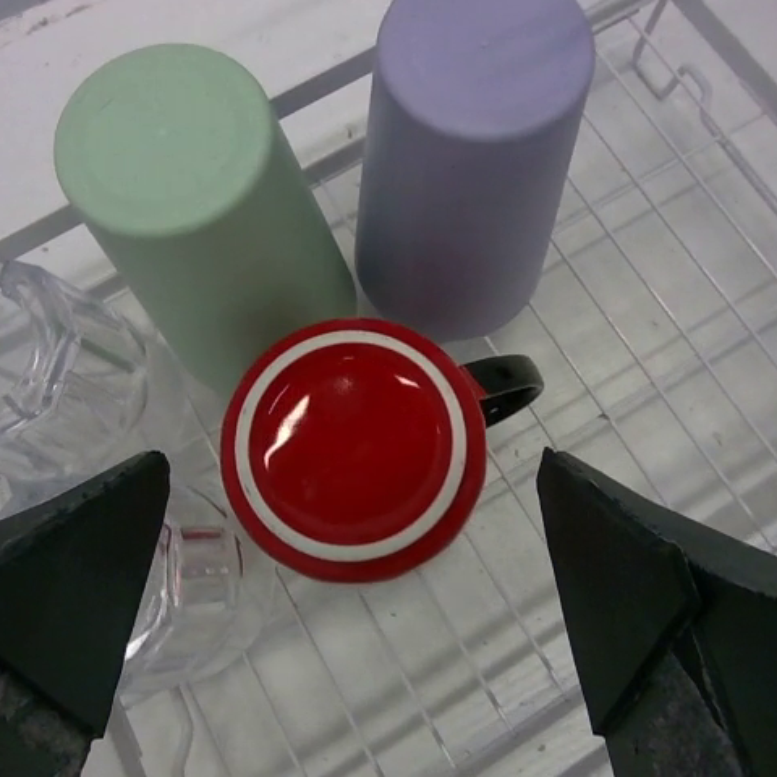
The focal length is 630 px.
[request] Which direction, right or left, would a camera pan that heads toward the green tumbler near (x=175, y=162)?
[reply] left
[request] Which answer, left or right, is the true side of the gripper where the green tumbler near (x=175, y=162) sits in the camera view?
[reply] left
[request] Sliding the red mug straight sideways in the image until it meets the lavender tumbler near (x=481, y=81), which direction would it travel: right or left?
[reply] right
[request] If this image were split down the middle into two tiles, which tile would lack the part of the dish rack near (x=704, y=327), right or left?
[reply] left
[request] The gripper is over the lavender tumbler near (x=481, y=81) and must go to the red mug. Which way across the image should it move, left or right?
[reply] left
